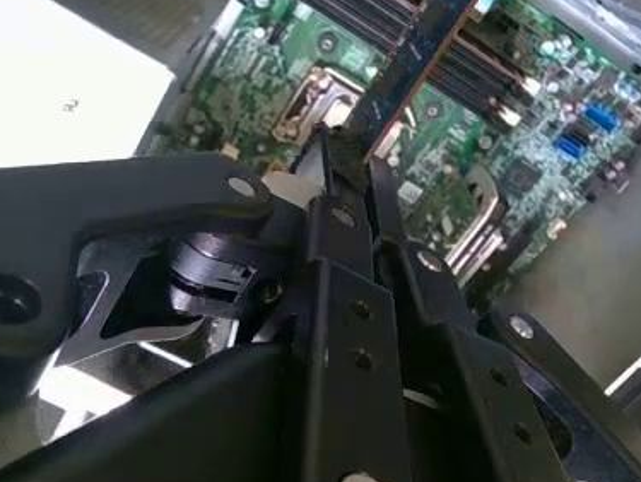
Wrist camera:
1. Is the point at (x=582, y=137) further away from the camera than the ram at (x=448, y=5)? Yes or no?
yes
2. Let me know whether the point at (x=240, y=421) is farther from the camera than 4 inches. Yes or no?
no
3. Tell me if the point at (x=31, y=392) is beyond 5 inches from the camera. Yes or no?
no
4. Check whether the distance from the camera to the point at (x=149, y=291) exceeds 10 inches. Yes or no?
no
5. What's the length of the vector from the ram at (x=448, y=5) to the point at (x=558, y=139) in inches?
10.9 inches
